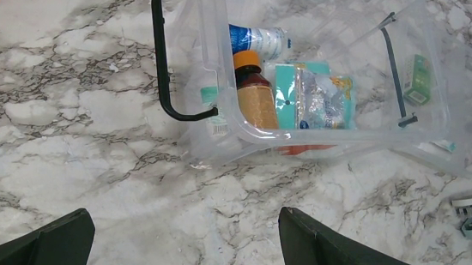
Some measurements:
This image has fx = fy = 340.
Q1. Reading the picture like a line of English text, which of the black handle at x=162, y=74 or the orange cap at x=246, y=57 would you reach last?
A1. The orange cap.

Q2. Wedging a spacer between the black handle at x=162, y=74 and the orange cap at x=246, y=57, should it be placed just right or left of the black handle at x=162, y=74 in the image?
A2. Right.

